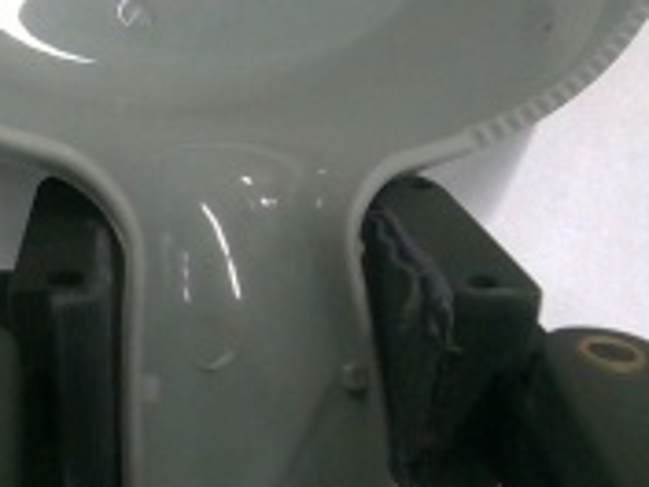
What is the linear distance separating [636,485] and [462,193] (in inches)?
3.19

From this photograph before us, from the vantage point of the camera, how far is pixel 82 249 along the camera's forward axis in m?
0.080

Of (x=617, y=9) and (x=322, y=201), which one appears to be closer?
(x=322, y=201)

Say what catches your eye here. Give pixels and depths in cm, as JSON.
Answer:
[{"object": "grey dustpan", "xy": [267, 31], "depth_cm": 12.2}]

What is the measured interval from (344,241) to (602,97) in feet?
0.281

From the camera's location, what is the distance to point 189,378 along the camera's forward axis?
0.083 metres

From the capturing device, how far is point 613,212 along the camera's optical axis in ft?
0.509

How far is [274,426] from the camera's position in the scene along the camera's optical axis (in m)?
0.083

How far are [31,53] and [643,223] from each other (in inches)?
4.42

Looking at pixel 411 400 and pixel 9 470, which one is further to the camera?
pixel 411 400

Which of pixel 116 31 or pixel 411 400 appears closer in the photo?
pixel 411 400

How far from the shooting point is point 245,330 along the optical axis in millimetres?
86

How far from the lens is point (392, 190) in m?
0.098

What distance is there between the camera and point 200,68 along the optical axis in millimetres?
115

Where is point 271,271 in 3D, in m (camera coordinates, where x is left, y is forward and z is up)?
(0.006, 0.090, -0.003)

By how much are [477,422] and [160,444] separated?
0.106 ft

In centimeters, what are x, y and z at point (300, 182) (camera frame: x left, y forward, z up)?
(0.3, 9.7, 0.7)

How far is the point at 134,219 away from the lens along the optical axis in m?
0.087
